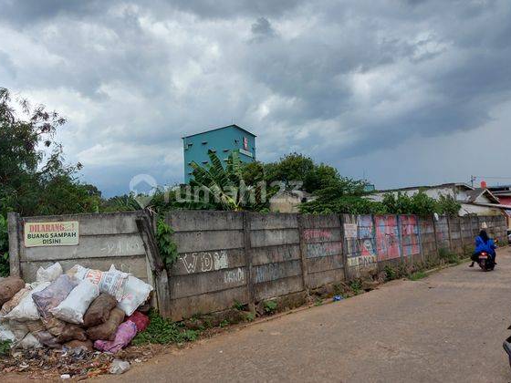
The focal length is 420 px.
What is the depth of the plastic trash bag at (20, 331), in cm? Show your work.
Edges: (11, 320), (19, 340)
Real size ≈ 30.7 cm
Size in pixels = √((19 - 11)² + (340 - 320)²) = 22 px
Distance = focal length × real size / size in pixels = 420 × 30.7 / 22 = 586.1 cm
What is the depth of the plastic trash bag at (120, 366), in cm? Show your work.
Edges: (109, 367), (130, 367)
Real size ≈ 26.3 cm
Size in pixels = 130 - 109 = 21 px
Distance = focal length × real size / size in pixels = 420 × 26.3 / 21 = 526.0 cm
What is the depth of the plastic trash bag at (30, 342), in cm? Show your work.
Edges: (18, 345), (42, 345)
Real size ≈ 33.8 cm
Size in pixels = 42 - 18 = 24 px
Distance = focal length × real size / size in pixels = 420 × 33.8 / 24 = 591.5 cm
